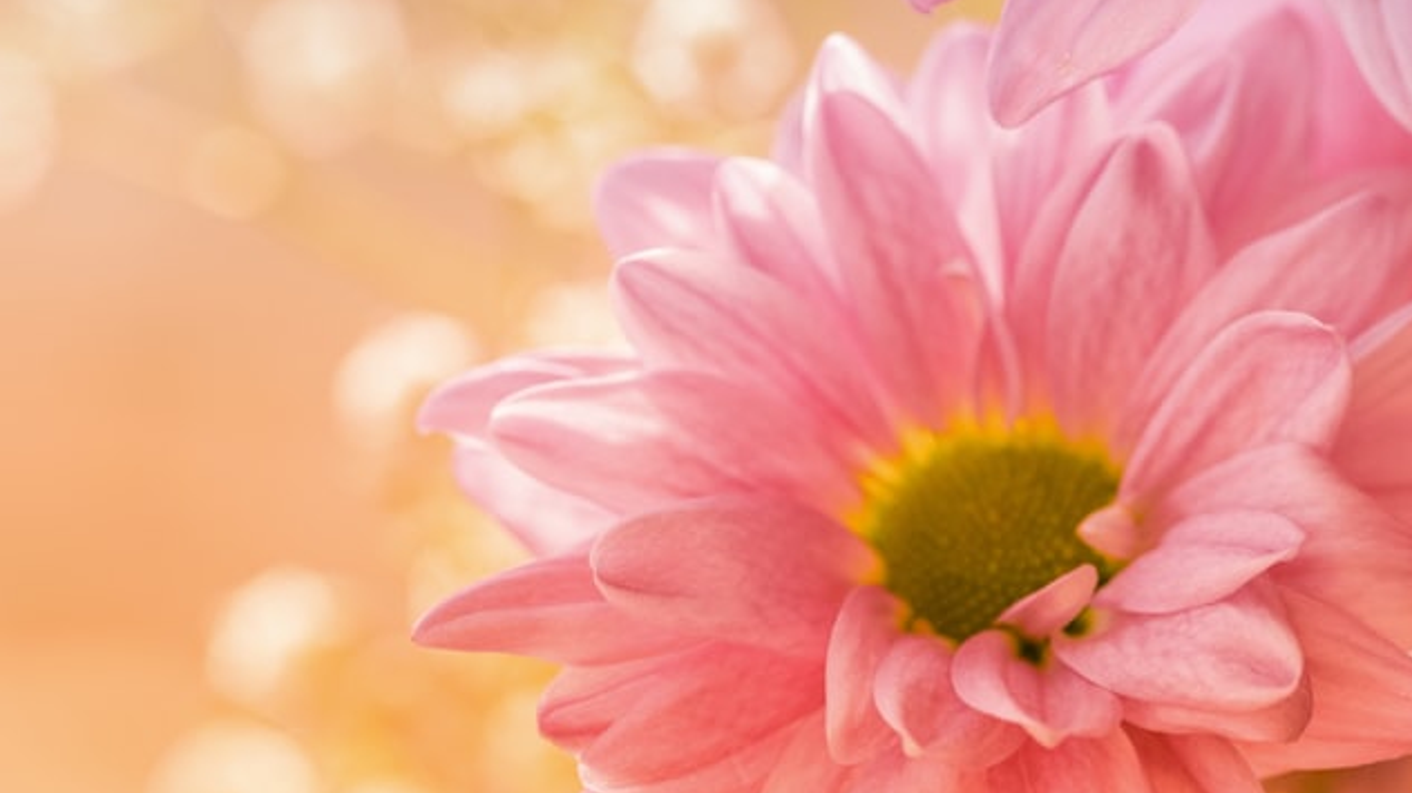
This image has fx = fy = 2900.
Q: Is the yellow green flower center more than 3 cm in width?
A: no
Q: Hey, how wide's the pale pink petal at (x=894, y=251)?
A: 0.7 cm
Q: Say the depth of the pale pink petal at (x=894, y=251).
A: 16.3 cm
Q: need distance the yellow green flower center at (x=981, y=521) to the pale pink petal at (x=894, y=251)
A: 1.7 cm
